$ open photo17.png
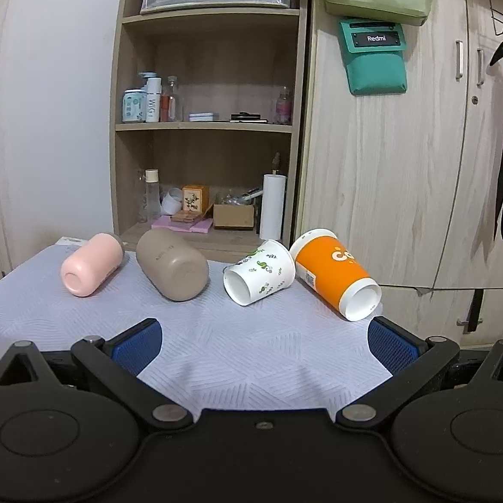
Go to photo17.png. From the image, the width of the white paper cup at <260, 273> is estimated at 59 mm.
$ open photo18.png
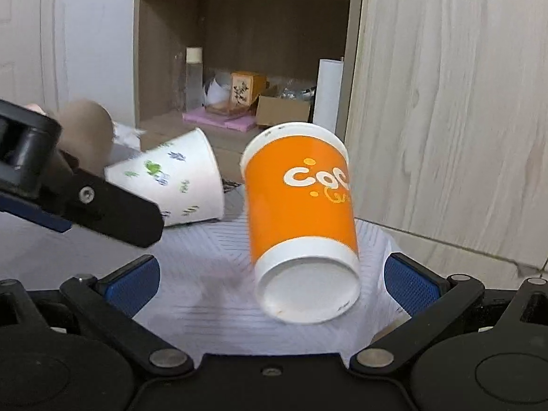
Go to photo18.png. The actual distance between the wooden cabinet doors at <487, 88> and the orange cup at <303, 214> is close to 374 mm.
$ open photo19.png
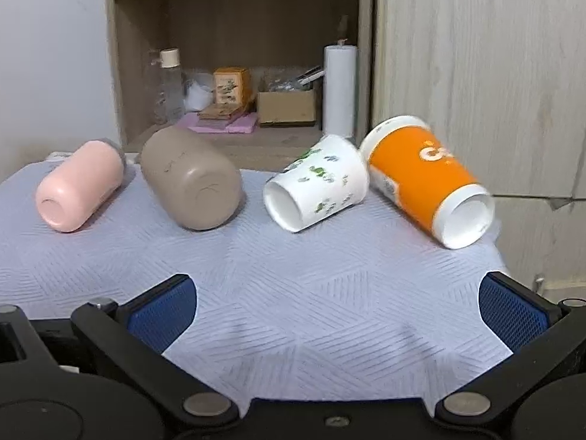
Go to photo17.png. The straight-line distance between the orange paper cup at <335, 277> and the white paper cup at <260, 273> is 97 mm.
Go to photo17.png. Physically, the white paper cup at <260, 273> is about 99 mm in length.
